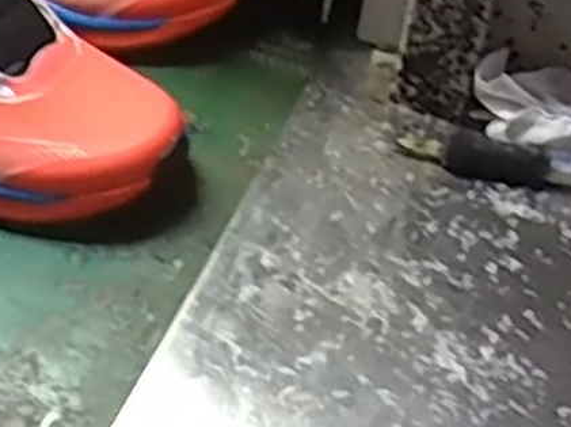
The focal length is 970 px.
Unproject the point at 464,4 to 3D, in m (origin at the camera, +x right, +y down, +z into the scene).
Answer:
(0.088, -0.103, 0.471)

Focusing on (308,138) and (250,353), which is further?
(308,138)

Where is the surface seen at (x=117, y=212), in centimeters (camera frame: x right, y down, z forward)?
(-8.4, -0.1, 48.3)

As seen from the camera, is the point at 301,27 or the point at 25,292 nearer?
the point at 25,292

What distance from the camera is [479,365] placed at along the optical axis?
0.423 metres

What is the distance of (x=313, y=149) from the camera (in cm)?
50.1

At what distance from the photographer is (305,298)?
0.436 m

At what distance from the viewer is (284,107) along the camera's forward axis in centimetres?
56.5

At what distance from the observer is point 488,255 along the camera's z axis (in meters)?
0.466

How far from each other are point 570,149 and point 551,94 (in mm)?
31

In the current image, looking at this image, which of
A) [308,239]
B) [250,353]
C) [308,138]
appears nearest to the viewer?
[250,353]

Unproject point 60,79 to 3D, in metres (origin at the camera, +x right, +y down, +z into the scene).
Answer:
(-0.111, -0.066, 0.468)

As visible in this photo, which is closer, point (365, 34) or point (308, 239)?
point (308, 239)

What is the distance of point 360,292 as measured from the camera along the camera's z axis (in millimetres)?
441

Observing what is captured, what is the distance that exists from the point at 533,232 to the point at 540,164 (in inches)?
1.49

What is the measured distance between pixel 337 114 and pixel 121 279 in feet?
0.481

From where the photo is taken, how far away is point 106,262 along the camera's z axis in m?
0.476

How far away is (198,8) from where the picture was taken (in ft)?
1.817

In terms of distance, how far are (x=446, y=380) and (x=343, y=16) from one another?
0.233 meters

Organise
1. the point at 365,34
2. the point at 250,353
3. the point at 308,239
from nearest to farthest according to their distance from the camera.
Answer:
the point at 250,353 → the point at 308,239 → the point at 365,34

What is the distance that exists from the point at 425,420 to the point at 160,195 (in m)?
0.178

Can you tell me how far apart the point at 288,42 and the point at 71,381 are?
267 millimetres

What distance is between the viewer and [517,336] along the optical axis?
1.421ft
